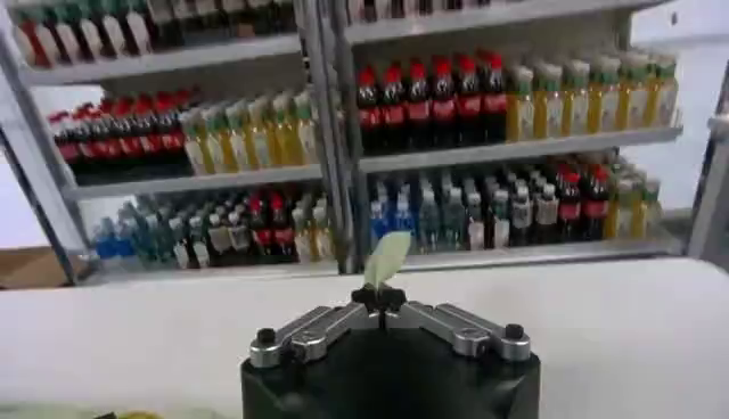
In this image, the depth of the spot at pixel (624,182) is roughly 1079 millimetres.
From the lens, the spot at pixel (250,164) is about 1169 millimetres away.
The z-distance from the camera to the spot at pixel (524,116) is 1046 millimetres.
